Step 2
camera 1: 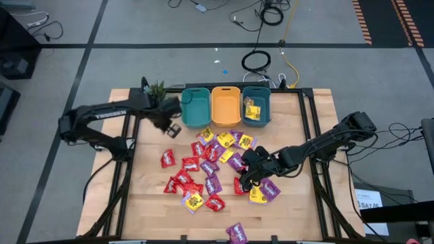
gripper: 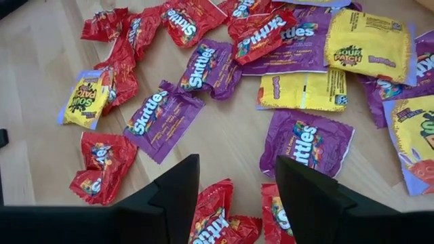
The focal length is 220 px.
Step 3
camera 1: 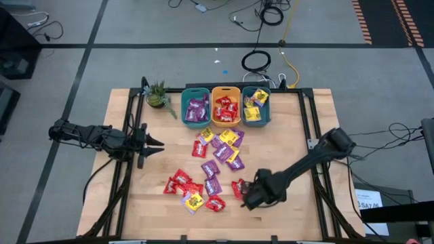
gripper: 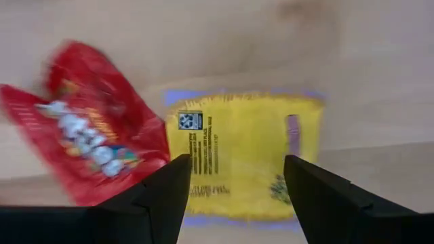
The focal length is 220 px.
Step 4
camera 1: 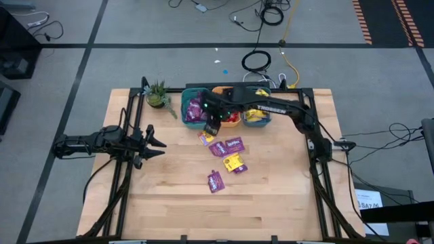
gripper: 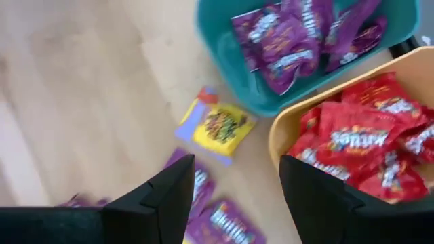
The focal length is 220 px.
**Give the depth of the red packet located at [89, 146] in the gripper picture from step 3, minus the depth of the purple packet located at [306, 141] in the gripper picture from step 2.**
-82mm

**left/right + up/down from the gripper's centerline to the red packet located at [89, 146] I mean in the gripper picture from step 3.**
left 78mm, then up 4mm

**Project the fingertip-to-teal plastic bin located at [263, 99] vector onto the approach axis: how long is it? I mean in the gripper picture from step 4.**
181mm

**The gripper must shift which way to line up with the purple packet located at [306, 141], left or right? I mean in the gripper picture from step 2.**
right

